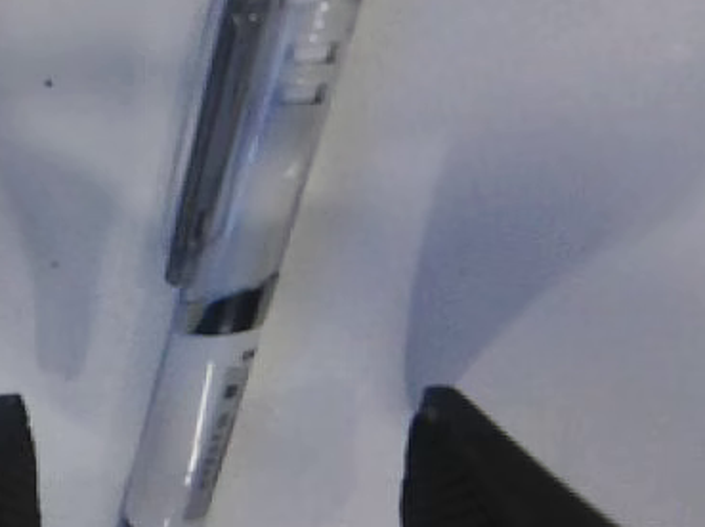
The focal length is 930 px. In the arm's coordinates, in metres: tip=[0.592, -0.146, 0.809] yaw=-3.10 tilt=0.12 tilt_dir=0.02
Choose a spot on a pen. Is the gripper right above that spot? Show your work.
Pen: pixel (247, 260)
Going straight down, the gripper lands at: (215, 400)
Error right in the image ~ 0.004 m
Error up in the image ~ 0.019 m
Image right, in the arm's axes = (cos(yaw), sin(yaw)) = (cos(-3.10), sin(-3.10)) = (-0.999, -0.042)
Image up, in the arm's axes = (-sin(yaw), cos(yaw)) = (0.042, -0.999)
Move = error right * image right + error up * image up = 0.004 * (-0.999, -0.042) + 0.019 * (0.042, -0.999) = (-0.003, -0.019) m
Target = tip + move = (0.592, -0.146) + (-0.003, -0.019) = (0.589, -0.165) m
Length of the move = sqrt((-0.003)**2 + (-0.019)**2) = 0.019 m
Lined up (within 0.02 m)? 0.019 < 0.02, so yes
